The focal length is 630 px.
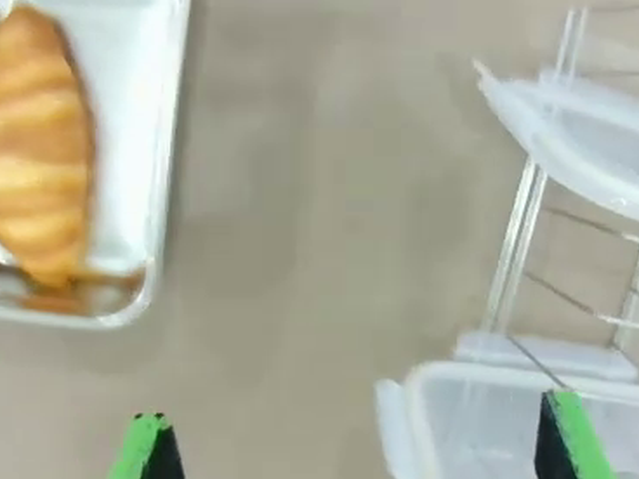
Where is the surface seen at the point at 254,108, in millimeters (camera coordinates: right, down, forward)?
(-35, -69, 326)

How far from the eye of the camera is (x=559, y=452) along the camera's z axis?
11.0 centimetres

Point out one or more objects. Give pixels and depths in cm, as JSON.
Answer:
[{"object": "container", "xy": [54, 118], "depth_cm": 28.2}]

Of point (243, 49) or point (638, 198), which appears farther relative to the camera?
point (243, 49)

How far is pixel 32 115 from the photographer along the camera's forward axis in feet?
0.91

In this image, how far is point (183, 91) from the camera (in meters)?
0.32

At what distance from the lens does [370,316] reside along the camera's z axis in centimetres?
35.5

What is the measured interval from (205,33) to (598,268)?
26.2 centimetres

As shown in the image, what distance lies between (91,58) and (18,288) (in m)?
0.13

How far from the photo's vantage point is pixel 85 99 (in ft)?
1.04

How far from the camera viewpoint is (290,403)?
0.36m

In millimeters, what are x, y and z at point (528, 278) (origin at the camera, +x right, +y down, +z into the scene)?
(121, 22, 354)

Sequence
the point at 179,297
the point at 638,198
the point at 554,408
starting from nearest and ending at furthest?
the point at 554,408
the point at 638,198
the point at 179,297

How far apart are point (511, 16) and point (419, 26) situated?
52 mm

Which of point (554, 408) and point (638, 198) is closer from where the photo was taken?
point (554, 408)

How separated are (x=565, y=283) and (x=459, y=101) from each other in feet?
0.41

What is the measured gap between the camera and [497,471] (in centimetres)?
26.9

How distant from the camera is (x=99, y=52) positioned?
1.025 feet
